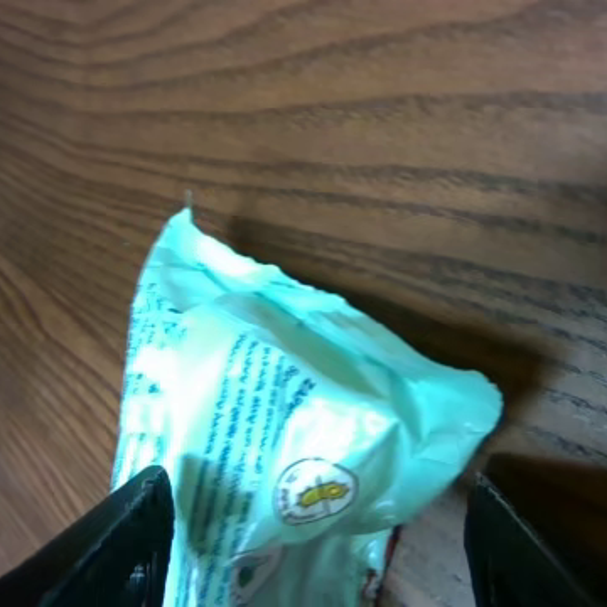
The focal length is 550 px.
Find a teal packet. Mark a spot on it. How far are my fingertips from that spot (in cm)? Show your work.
Where the fingertips would meet: pixel (315, 502), depth ≈ 9.5 cm
Teal packet: pixel (309, 429), depth ≈ 8.4 cm
Forward = object depth − fingertip depth = 8.4 − 9.5 = -1.1 cm
Right of the fingertips ≈ -0.1 cm
Down from the fingertips ≈ -1.5 cm
Total distance = √(forward² + right² + down²) = √((-1.1)² + (-0.1)² + (-1.5)²) = 1.9 cm
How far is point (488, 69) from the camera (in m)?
0.106
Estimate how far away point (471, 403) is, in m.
0.086
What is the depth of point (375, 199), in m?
0.119
